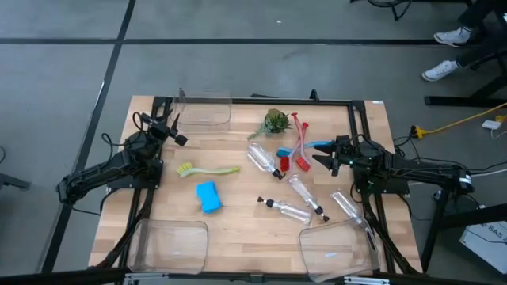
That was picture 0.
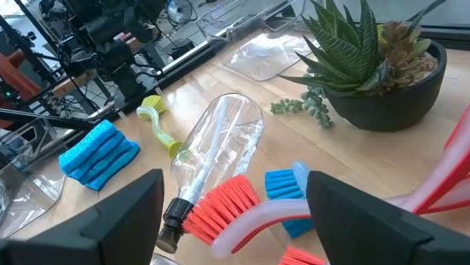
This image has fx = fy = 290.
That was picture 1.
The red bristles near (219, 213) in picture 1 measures 3.3cm across.
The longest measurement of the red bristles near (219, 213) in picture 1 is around 6.7cm.
